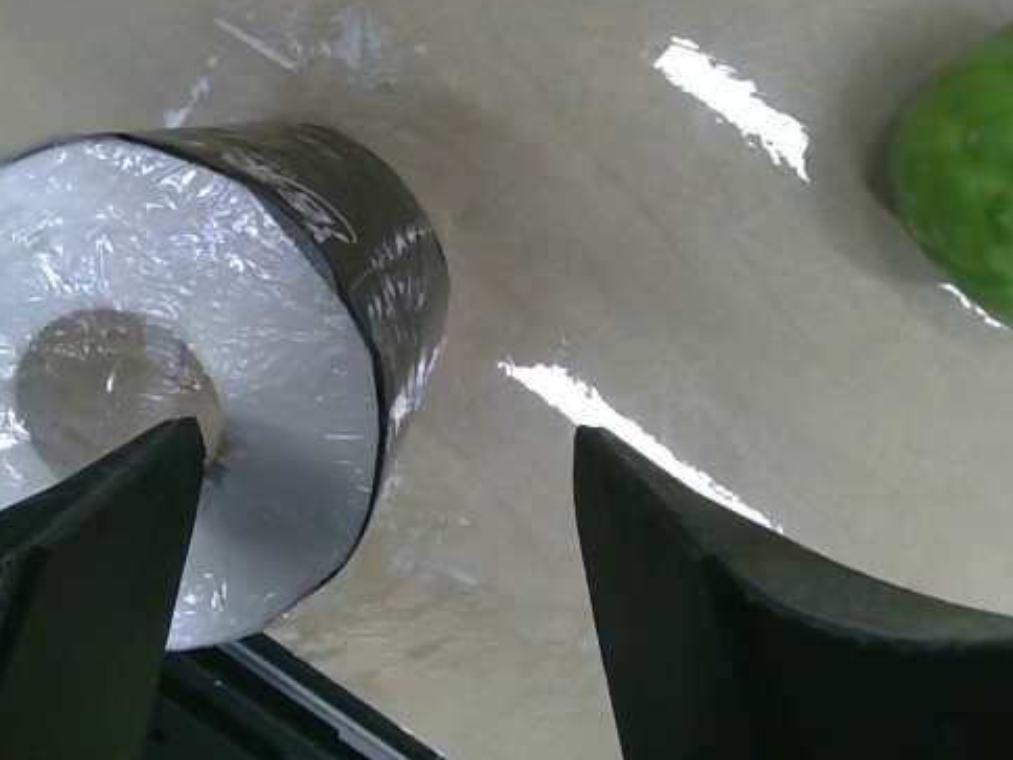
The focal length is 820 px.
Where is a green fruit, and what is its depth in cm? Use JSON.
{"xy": [988, 143], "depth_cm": 16.1}
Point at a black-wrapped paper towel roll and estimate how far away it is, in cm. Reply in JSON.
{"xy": [243, 277], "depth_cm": 13.5}
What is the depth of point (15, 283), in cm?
14.3
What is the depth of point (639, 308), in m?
0.23
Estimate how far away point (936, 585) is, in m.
0.24
